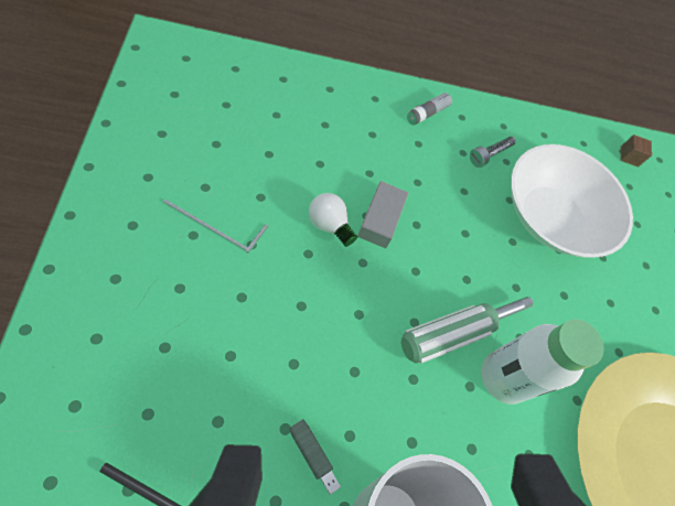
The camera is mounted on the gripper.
Checking: how far is point (235, 327) from my camera right now? In centimeters, please.
36.0 centimetres

What's the depth to the plug at (313, 455)? In centimeters, please.
31.8 centimetres

I'd like the distance from the camera to the hex key at (217, 232). In centimeters, please.
38.8 centimetres

